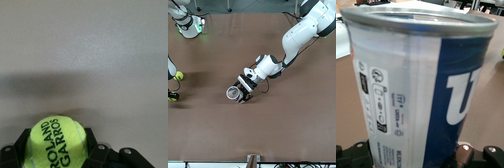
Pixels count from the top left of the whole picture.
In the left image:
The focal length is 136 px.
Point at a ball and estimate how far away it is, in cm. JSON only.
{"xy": [55, 144], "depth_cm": 11.5}
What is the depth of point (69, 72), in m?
0.162
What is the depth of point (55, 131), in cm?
12.2
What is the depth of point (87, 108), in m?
0.167
